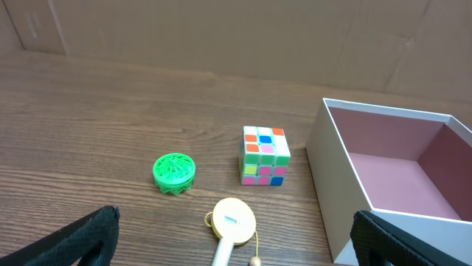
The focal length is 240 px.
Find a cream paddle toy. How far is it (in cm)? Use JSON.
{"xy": [233, 218], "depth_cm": 25.8}
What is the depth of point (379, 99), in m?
0.583
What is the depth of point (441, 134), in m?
0.349
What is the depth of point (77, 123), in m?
0.384
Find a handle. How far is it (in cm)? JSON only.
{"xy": [226, 244], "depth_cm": 23.6}
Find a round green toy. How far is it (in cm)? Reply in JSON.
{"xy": [174, 166], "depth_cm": 29.9}
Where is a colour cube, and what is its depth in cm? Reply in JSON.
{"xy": [264, 154], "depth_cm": 28.8}
